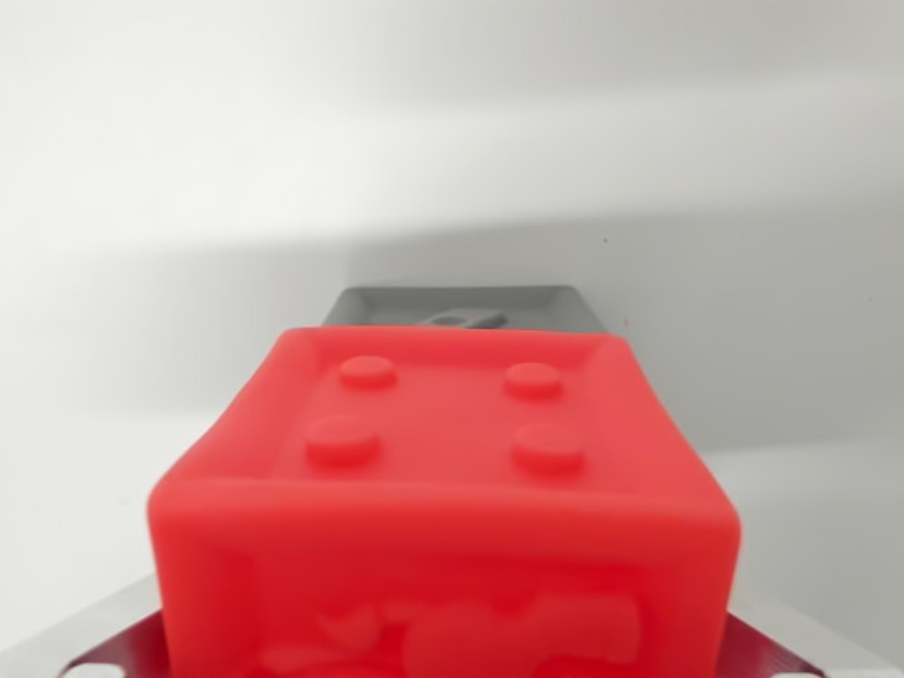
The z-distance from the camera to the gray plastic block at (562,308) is 158 mm.
